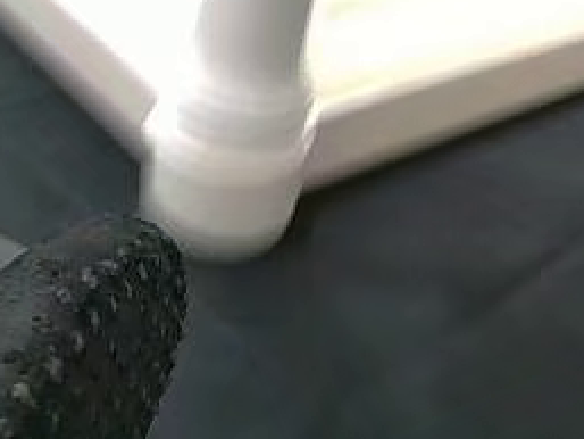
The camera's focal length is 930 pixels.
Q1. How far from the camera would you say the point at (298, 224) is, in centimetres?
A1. Measured from the camera, the point at (298, 224) is 33.2 centimetres away.

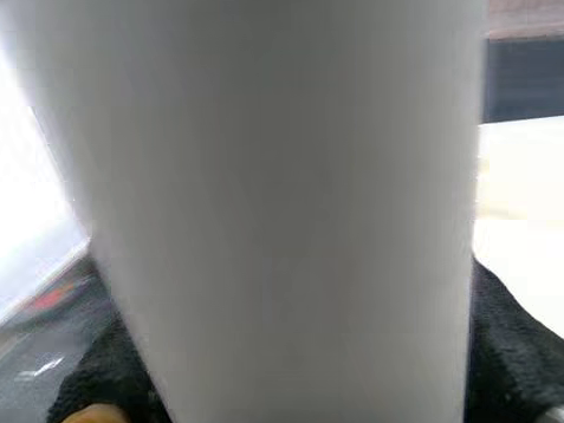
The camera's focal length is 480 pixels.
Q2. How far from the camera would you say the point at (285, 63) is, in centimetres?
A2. Measured from the camera, the point at (285, 63) is 4.4 centimetres away.

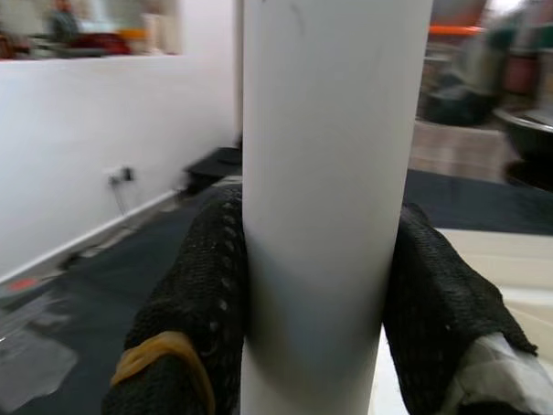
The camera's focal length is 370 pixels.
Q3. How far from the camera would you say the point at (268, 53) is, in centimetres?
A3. Measured from the camera, the point at (268, 53) is 6.1 centimetres away.

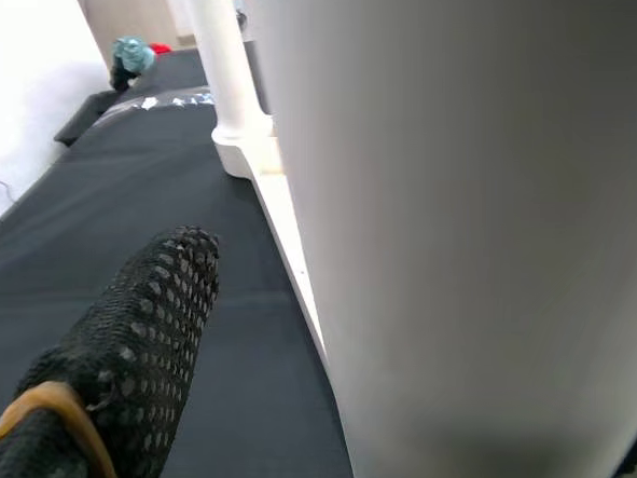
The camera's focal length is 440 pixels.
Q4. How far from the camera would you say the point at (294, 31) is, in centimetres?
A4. Measured from the camera, the point at (294, 31) is 7.3 centimetres away.

